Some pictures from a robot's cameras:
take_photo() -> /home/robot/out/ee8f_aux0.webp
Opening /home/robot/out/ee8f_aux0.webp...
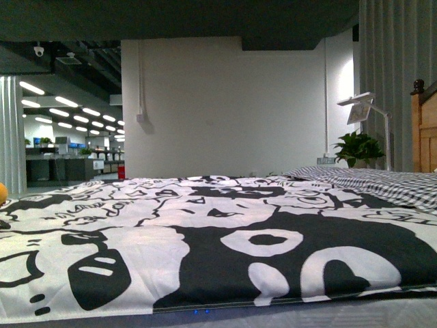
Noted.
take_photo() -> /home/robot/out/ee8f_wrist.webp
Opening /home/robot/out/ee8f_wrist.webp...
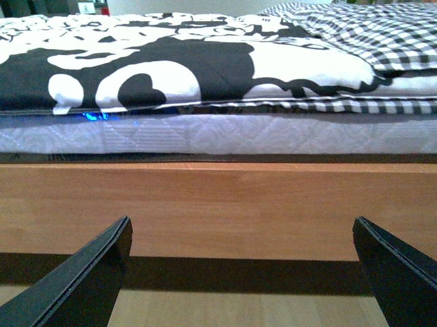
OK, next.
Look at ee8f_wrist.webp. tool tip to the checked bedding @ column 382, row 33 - 0.431 meters
